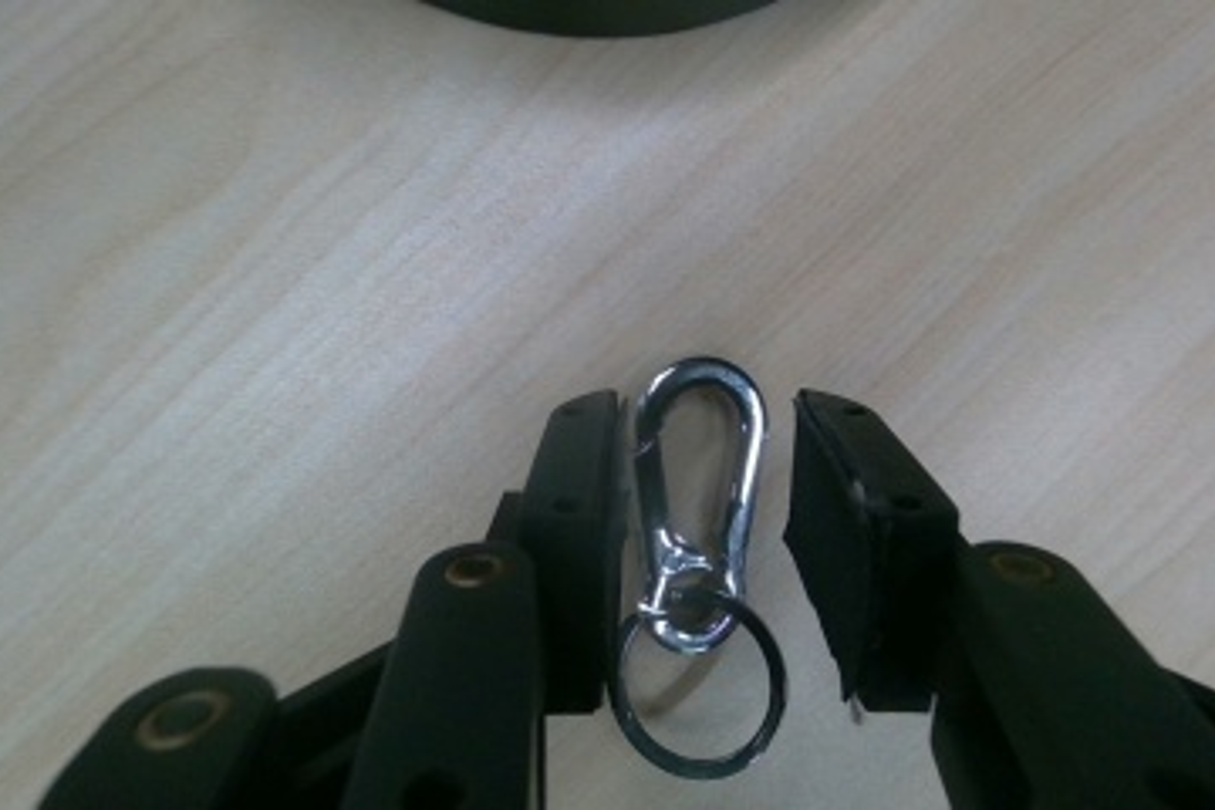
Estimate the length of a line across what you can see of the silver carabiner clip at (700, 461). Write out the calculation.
True size ~ 4.4 cm
Endpoints: (700, 359), (700, 653)
Size in the image = 653 - 359 = 294 px
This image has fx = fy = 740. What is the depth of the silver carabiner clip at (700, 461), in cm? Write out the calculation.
Depth = focal length * true size / size in the image = 740 * 4.4 / 294 = 11.1 cm
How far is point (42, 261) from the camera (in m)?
0.110
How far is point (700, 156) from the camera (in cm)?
12.2
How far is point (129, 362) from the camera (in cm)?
11.3
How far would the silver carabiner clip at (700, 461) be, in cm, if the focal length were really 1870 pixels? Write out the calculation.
Depth = focal length * true size / size in the image = 1870 * 4.4 / 294 = 28.0 cm
